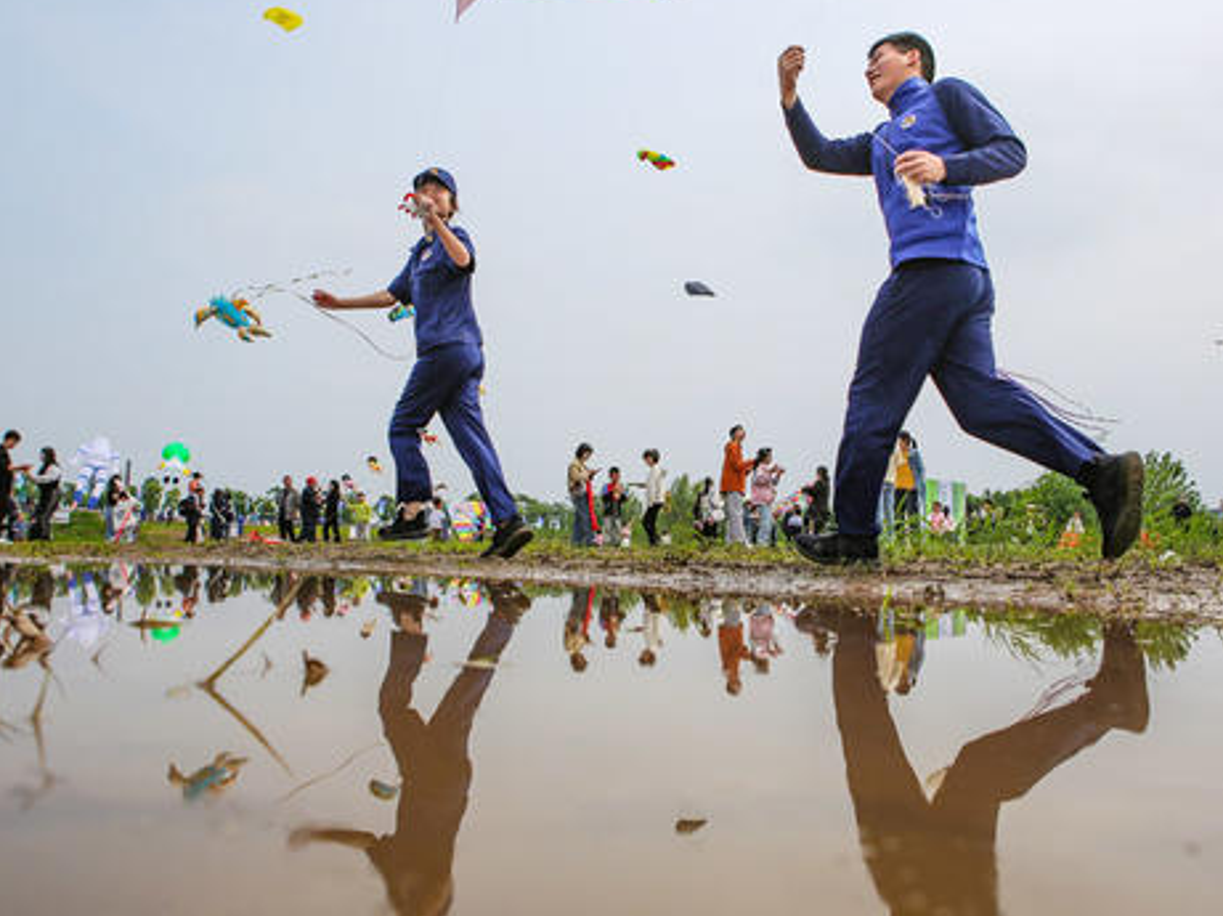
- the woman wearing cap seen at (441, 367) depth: 459.7 cm
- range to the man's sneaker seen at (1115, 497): 336.4 cm
